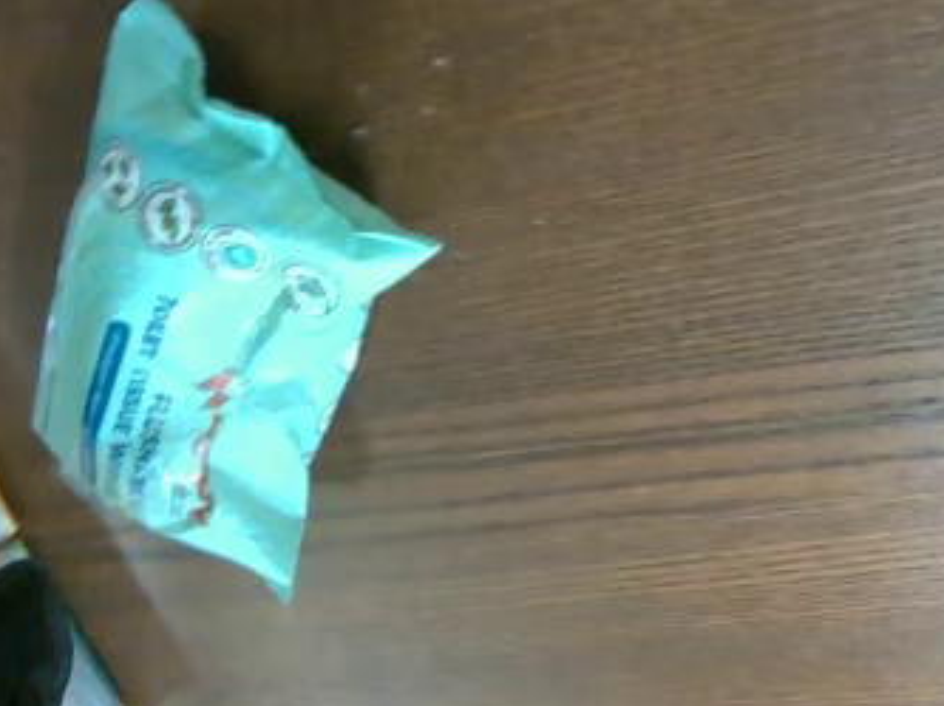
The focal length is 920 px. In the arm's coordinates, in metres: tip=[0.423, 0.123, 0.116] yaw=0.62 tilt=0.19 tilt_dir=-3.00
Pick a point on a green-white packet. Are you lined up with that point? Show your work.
Green-white packet: at (233, 256)
Going straight down, the gripper lands at: (613, 253)
Gap right in the image ≈ -0.073 m
Gap up in the image ≈ 0.006 m
Image right, in the arm's axes = (cos(yaw), sin(yaw)) = (cos(0.62), sin(0.62)) = (0.814, 0.581)
Image up, in the arm's axes = (-sin(yaw), cos(yaw)) = (-0.581, 0.814)
Move = gap right * image right + gap up * image up = -0.073 * (0.814, 0.581) + 0.006 * (-0.581, 0.814) = (-0.063, -0.038) m
Target = tip + move = (0.423, 0.123) + (-0.063, -0.038) = (0.360, 0.085) m
Distance to move = sqrt((-0.063)^2 + (-0.038)^2) = 0.074 m
Lined up (within 0.02 m)? 0.074 >= 0.02, so no
